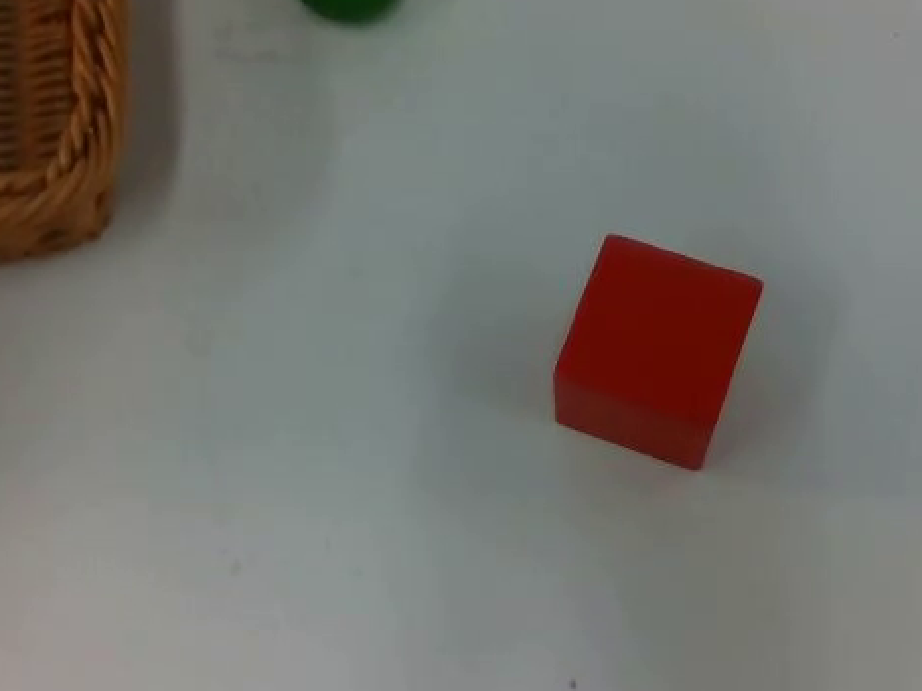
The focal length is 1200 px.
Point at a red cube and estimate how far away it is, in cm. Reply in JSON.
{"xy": [656, 348], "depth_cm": 34.1}
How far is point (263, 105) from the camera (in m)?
0.425
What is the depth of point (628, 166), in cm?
41.3
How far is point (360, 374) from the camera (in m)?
0.394
